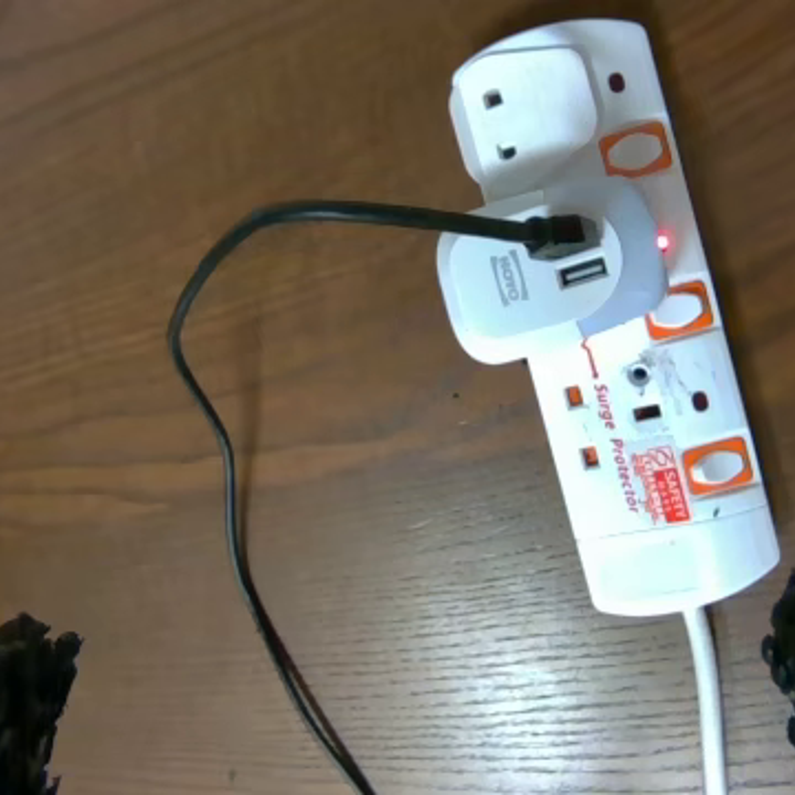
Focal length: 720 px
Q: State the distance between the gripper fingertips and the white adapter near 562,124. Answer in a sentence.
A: The gap between the jaw tips and the white adapter near 562,124 is about 0.198 m.
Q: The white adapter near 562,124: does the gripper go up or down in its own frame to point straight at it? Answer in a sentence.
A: In the gripper frame, the vertical direction toward the white adapter near 562,124 is up.
